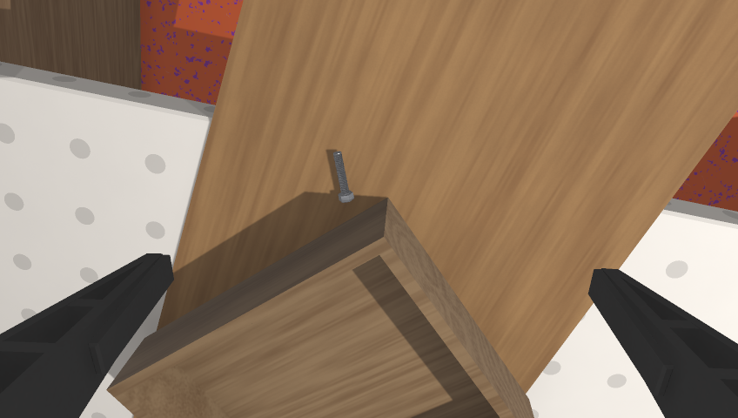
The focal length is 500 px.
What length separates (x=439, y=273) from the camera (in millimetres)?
307

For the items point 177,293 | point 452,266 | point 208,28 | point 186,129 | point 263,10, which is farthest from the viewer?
point 208,28

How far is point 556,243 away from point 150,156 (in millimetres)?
248

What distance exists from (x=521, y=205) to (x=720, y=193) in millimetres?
991

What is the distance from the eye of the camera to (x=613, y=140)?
0.883 ft

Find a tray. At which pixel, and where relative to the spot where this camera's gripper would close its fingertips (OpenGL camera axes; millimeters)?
(327, 340), offset (-31, -74, -219)

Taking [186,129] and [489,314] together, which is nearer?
[186,129]

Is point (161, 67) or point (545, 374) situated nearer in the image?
point (545, 374)

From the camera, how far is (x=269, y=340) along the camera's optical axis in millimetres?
343

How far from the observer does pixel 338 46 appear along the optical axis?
260 millimetres

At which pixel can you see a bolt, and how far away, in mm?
(342, 178), 284 mm

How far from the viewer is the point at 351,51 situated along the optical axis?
26.0 cm

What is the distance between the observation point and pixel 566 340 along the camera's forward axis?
0.329 metres

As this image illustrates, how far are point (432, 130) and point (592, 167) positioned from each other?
0.300 feet

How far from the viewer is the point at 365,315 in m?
0.328

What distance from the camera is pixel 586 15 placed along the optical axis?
0.244m

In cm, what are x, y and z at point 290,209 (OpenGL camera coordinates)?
(-4.8, 0.0, -30.2)

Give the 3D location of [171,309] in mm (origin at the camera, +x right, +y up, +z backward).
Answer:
(-135, -69, -342)

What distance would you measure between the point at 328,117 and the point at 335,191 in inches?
1.73
